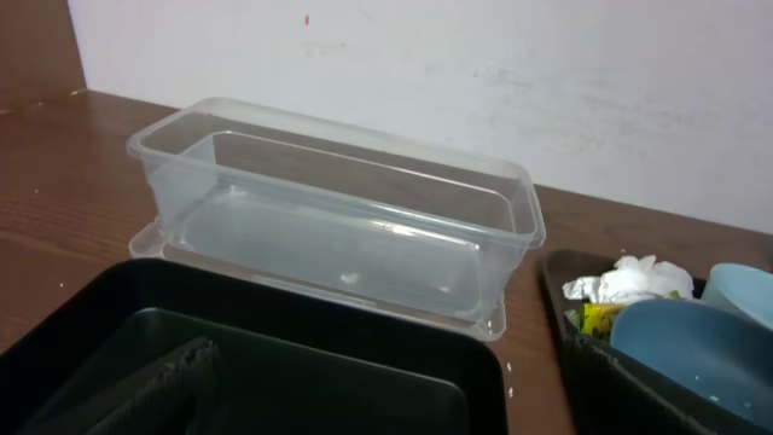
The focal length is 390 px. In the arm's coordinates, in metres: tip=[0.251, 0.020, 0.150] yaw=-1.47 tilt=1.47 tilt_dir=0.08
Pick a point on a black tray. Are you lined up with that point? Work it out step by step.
Black tray: pixel (331, 369)
Going straight down, the gripper lands: below the image
Gap right in the image ≈ -0.008 m
Gap up in the image ≈ 0.114 m
Image right, in the arm's axes = (cos(yaw), sin(yaw)) = (cos(-1.47), sin(-1.47)) = (0.101, -0.995)
Image up, in the arm's axes = (-sin(yaw), cos(yaw)) = (0.995, 0.101)
Move = gap right × image right + gap up × image up = -0.008 × (0.101, -0.995) + 0.114 × (0.995, 0.101) = (0.113, 0.019) m
Goal = tip + move = (0.251, 0.020) + (0.113, 0.019) = (0.364, 0.039) m
Distance to move = √(0.113² + 0.019²) = 0.115 m
Lined up (within 0.02 m)? 0.115 ≥ 0.02, so no
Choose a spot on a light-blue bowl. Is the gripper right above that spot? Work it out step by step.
Light-blue bowl: pixel (689, 338)
Going straight down, the gripper lands: below the image
Gap right in the image ≈ 0.281 m
Gap up in the image ≈ 0.158 m
Image right, in the arm's axes = (cos(yaw), sin(yaw)) = (cos(-1.47), sin(-1.47)) = (0.101, -0.995)
Image up, in the arm's axes = (-sin(yaw), cos(yaw)) = (0.995, 0.101)
Move = gap right × image right + gap up × image up = 0.281 × (0.101, -0.995) + 0.158 × (0.995, 0.101) = (0.186, -0.264) m
Goal = tip + move = (0.251, 0.020) + (0.186, -0.264) = (0.437, -0.244) m
Distance to move = √(0.186² + (-0.264)²) = 0.323 m
Lined up (within 0.02 m)? 0.323 ≥ 0.02, so no
